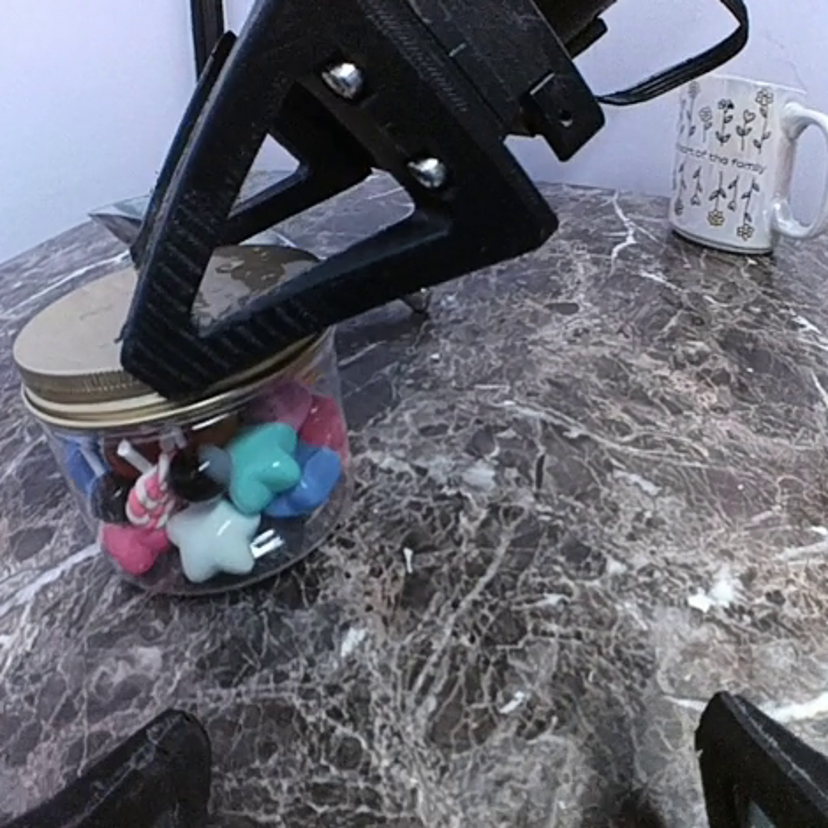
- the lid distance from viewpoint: 11 centimeters
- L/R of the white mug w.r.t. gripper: Right
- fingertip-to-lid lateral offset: Left 8 centimeters
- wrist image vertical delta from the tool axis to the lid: Up 6 centimeters
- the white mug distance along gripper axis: 30 centimeters
